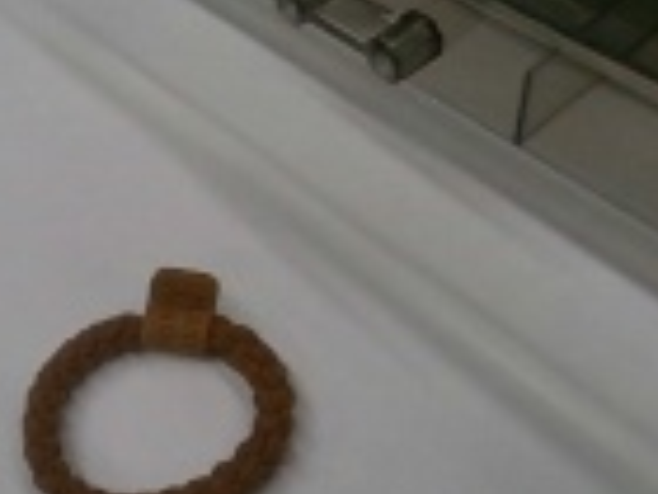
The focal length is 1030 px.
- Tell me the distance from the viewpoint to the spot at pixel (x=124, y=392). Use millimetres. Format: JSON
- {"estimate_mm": 210}
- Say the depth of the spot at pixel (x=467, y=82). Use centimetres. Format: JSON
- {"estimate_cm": 20.5}
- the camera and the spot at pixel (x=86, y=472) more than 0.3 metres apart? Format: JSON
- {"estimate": false}
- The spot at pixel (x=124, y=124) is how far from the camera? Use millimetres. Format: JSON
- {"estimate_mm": 262}
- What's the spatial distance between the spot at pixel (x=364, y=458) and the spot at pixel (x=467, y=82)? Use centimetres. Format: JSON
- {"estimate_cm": 7.3}
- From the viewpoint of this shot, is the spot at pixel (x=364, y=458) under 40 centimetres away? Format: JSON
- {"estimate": true}
